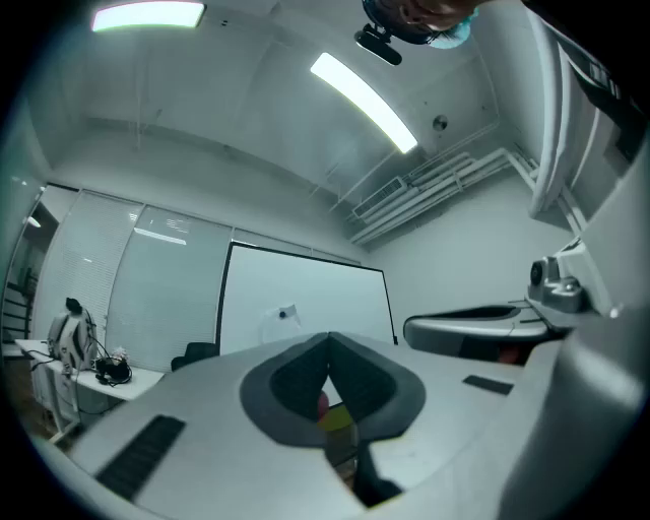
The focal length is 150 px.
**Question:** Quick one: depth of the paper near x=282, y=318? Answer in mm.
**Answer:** 703

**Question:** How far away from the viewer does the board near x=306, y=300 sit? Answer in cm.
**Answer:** 81.4

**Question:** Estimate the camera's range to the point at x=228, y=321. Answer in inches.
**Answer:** 22.3

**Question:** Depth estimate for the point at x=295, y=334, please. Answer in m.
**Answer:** 0.701

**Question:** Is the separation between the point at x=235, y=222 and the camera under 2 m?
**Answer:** Yes

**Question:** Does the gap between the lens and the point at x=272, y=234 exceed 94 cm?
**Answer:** Yes

